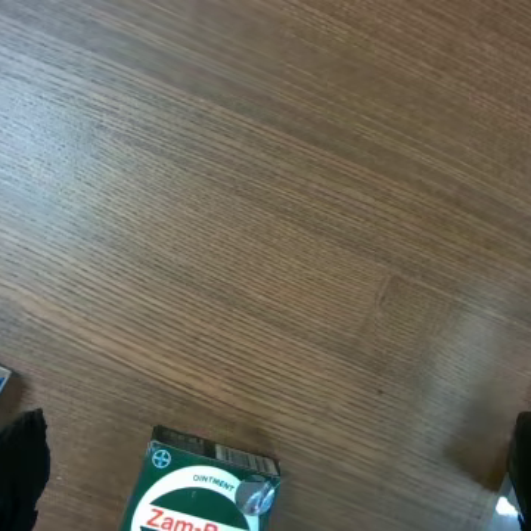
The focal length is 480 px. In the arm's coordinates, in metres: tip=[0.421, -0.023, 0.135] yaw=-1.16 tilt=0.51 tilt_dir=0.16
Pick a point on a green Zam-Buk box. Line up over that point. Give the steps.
Green Zam-Buk box: pixel (207, 486)
Where the gripper would land: (238, 345)
Error right in the picture ≈ -0.014 m
Error up in the picture ≈ -0.058 m
Picture right, in the arm's axes = (cos(yaw), sin(yaw)) = (cos(-1.16), sin(-1.16)) = (0.399, -0.917)
Picture up, in the arm's axes = (-sin(yaw), cos(yaw)) = (0.917, 0.399)
Move = error right · picture right + error up · picture up = -0.014 · (0.399, -0.917) + (-0.058) · (0.917, 0.399) = (-0.059, -0.010) m
Target = tip + move = (0.421, -0.023) + (-0.059, -0.010) = (0.362, -0.033) m
Length of the move = √((-0.059)² + (-0.010)²) = 0.060 m
Lined up to begin with (within 0.02 m)? 0.060 ≥ 0.02, so no
